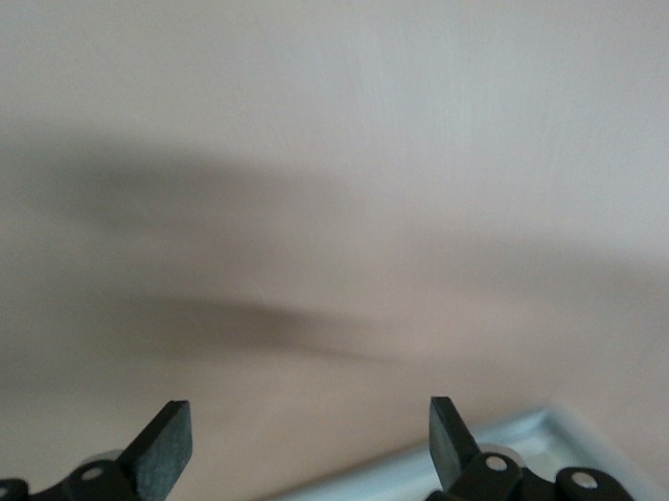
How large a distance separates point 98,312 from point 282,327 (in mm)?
100

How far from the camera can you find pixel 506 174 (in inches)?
8.95

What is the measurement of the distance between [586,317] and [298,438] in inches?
8.10

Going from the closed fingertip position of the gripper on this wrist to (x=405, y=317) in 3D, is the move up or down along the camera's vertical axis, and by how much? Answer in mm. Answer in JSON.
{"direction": "up", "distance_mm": 24}

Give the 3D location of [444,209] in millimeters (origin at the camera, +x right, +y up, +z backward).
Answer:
(60, 26, -229)

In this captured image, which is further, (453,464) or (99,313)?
(99,313)

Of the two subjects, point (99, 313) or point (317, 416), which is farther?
point (317, 416)

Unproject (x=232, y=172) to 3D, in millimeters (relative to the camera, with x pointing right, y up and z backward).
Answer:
(-54, 42, -207)

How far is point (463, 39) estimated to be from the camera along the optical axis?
0.202m

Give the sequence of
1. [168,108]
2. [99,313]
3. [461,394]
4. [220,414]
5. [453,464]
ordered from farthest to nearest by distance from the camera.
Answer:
[461,394] → [220,414] → [99,313] → [168,108] → [453,464]

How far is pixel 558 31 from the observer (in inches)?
8.15

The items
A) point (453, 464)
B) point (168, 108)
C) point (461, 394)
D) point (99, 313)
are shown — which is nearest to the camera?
point (453, 464)

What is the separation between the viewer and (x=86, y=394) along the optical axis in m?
0.233

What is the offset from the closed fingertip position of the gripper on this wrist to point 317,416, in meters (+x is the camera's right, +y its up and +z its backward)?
(-0.003, -0.042, -0.096)

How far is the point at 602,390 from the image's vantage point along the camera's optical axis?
0.940 feet

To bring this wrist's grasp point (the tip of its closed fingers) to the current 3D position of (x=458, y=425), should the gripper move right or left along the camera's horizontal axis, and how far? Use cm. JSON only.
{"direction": "right", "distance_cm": 4.8}

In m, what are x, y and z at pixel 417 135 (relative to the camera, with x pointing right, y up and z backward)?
(0.042, 0.063, -0.214)

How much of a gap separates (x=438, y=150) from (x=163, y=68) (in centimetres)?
14.2

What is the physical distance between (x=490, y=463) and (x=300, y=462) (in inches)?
7.76

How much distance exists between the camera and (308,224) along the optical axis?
0.221 meters

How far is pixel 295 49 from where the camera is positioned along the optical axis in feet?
0.634

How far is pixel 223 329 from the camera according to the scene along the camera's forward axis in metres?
0.233

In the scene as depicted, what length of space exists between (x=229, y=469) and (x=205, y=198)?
178mm

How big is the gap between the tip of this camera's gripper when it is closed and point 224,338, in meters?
0.091

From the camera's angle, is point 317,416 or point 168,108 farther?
point 317,416

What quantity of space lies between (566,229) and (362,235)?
12.5 centimetres

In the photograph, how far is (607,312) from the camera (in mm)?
266
